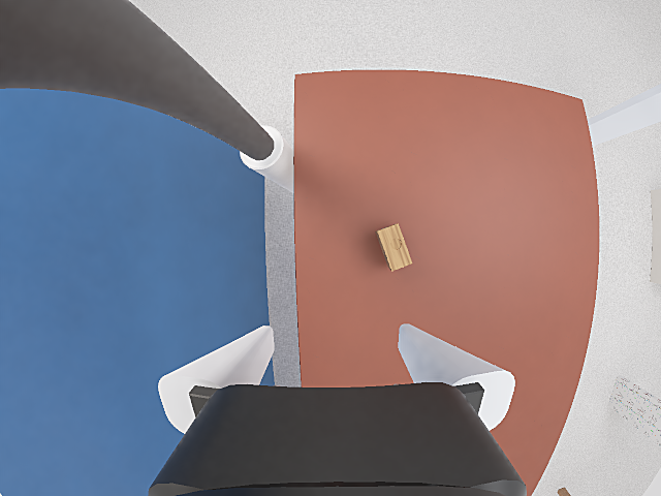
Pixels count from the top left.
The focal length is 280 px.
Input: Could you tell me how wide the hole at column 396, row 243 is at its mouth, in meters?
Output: 0.018
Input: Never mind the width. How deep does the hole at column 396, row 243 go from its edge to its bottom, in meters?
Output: 0.004
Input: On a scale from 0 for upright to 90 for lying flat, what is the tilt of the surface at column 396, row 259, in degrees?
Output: 90
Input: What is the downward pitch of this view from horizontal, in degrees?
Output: 84
